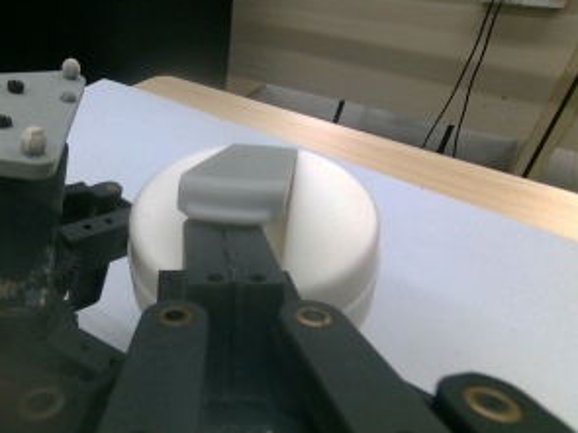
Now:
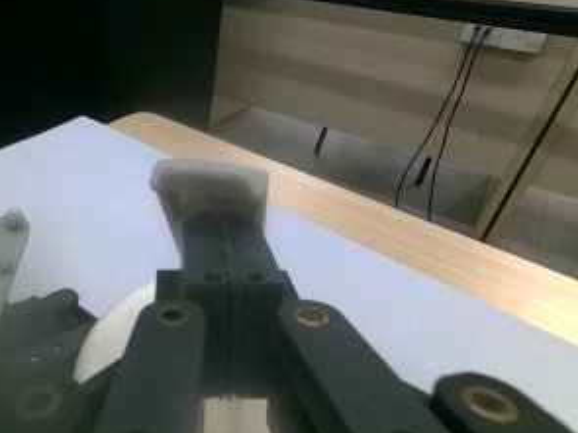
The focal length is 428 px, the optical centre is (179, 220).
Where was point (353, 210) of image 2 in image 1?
[376, 151]
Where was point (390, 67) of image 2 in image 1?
[408, 34]
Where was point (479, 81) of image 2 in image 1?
[500, 42]
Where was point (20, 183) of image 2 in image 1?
hidden
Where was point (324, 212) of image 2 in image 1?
[347, 154]
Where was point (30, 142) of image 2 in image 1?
hidden
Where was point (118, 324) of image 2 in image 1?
[171, 183]
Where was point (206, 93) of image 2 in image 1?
[221, 70]
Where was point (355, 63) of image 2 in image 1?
[371, 32]
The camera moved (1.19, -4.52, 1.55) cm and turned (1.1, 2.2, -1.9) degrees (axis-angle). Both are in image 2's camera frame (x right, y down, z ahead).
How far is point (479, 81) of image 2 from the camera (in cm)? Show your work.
In image 1: (500, 42)
Lens distortion: small
Corrected for the turn = (500, 42) rotated by (-1.1, -2.2, 1.9) degrees = (478, 66)
Disparity in y = 66 - 81 = -15 px
Pixels from centre = 66 - 220 = -154 px
Depth = (focal length × move down - pixels from centre × move ahead) / disparity = (428 × (-4.52) - (-154) × 1.55) / (-15) = (-1934.56 - (-238.7)) / (-15) = -1695.86 / (-15) = 113.1 cm
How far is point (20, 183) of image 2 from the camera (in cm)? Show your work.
In image 1: hidden, so can't triangulate
Depth ≈ 42.0 cm
